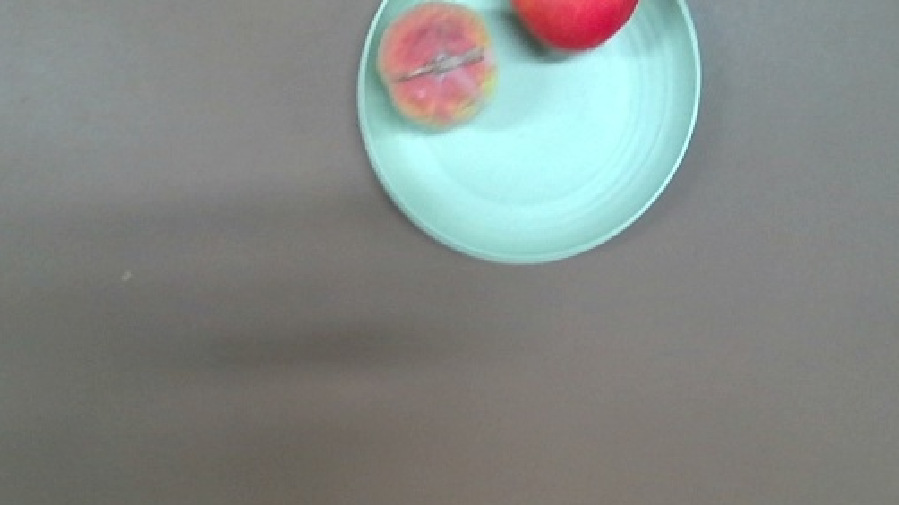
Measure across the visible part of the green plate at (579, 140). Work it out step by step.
Actual size ≈ 22.9 cm
Edge pixels: (366, 45), (691, 133)
Apparent size = √((691 − 366)² + (133 − 45)²) = 337 px
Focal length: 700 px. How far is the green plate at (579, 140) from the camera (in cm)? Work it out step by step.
Distance from the camera = focal length × actual size ÷ apparent size = 700 × 22.9 ÷ 337 = 47.6 cm
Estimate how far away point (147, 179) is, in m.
0.529
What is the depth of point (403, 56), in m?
0.426
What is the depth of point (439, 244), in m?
0.521
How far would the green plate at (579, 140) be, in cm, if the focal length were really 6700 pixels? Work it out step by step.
Distance from the camera = focal length × actual size ÷ apparent size = 6700 × 22.9 ÷ 337 = 455.3 cm
